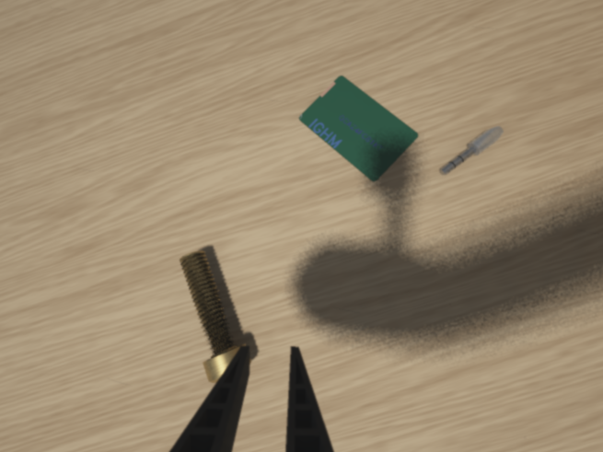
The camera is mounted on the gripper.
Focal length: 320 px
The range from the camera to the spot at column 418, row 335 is 23 cm.
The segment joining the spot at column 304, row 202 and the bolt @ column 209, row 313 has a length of 11 cm.
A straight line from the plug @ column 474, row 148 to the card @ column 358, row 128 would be 9 cm long.
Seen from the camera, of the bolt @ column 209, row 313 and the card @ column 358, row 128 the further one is the card.
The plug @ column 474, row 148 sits 24 cm from the camera.
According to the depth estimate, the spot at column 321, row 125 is 27 cm from the camera.
